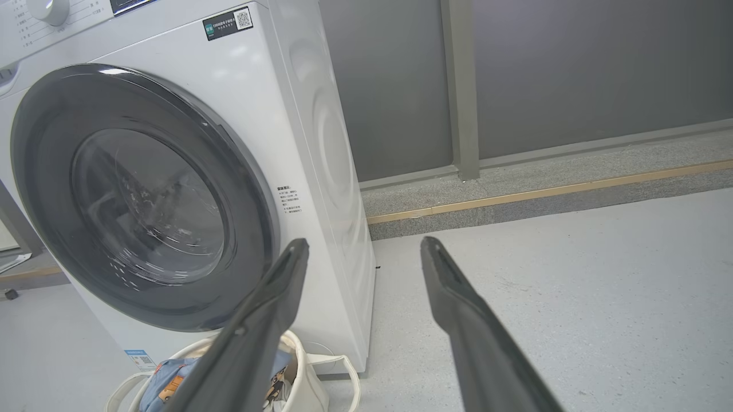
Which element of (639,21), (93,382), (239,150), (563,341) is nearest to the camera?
(239,150)

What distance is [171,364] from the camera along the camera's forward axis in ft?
1.667

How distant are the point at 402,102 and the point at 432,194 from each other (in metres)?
0.448

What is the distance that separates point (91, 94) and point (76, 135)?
112 mm

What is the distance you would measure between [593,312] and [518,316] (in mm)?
175

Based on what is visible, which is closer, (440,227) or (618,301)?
(618,301)

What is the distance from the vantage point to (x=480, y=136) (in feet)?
4.567

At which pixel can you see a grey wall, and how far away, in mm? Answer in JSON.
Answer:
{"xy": [544, 69], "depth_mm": 1252}

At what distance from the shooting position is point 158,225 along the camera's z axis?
56.6 centimetres

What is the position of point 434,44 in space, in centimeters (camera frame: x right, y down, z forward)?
(30.7, -70.2, 121.0)

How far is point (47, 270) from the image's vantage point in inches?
58.37

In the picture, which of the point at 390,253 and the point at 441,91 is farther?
the point at 441,91

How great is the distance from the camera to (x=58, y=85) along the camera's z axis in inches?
15.27

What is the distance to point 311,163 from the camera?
484 mm

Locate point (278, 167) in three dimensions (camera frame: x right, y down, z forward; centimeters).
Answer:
(-13.6, -6.1, 44.8)

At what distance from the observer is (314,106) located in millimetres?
538

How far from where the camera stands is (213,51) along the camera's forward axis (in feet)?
1.275

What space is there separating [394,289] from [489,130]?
94.7 cm
